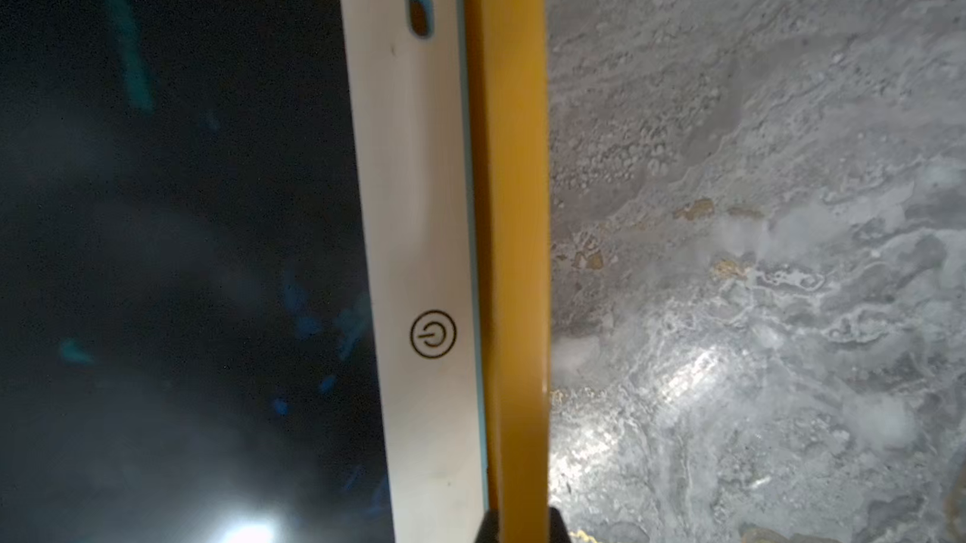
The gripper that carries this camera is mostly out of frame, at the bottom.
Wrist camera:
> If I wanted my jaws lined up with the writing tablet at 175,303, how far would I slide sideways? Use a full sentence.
With respect to the gripper tips, the lateral displacement of the writing tablet at 175,303 is 7.8 cm to the left.
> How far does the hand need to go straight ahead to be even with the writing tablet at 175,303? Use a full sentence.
The along-axis distance from the fingertips to the writing tablet at 175,303 works out to 1.6 cm.
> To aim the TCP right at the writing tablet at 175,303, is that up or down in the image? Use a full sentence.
For the jaws to point directly at the writing tablet at 175,303, the camera frame direction is up.
